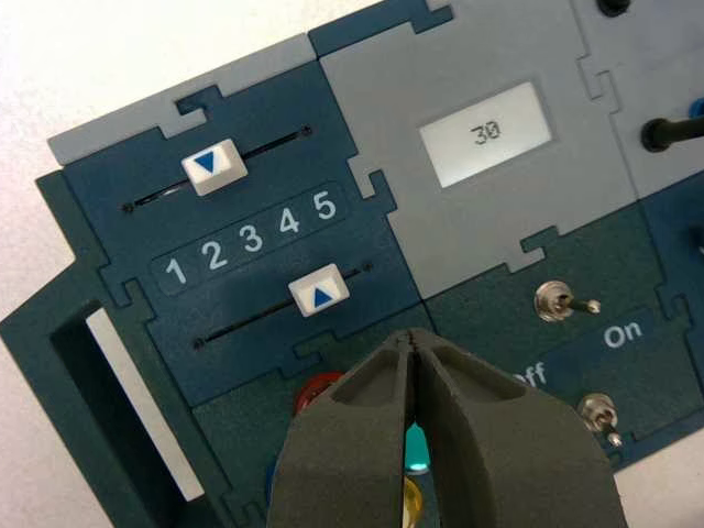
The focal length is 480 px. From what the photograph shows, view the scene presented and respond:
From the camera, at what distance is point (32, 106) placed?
25.3 centimetres

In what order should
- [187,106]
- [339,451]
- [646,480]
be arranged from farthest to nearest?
[646,480] > [187,106] > [339,451]

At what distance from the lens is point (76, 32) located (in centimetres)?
25.0

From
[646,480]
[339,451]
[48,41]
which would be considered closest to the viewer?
[339,451]

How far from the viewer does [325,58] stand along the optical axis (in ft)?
0.579

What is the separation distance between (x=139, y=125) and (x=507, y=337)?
162 millimetres

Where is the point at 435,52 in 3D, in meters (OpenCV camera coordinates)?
(0.032, -0.080, 0.179)

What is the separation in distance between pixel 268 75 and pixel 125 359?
0.136m

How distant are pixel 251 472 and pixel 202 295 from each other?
74mm

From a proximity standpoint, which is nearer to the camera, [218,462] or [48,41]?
[218,462]

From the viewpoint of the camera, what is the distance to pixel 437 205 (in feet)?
0.607

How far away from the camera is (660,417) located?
0.660 feet

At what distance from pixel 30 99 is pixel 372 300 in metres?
0.209

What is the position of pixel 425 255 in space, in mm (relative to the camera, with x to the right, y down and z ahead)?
(29, -3, 187)

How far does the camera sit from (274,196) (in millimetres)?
180

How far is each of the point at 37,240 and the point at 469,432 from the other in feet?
0.862

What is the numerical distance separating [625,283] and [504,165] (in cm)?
7.3

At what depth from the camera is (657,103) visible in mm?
186

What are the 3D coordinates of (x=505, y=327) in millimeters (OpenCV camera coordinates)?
(63, 26, 192)

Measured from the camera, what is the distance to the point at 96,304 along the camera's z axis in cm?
18.4

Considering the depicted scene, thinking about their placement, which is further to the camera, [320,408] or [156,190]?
[156,190]

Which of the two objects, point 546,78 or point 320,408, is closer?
point 320,408

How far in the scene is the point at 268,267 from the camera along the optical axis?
7.19 inches
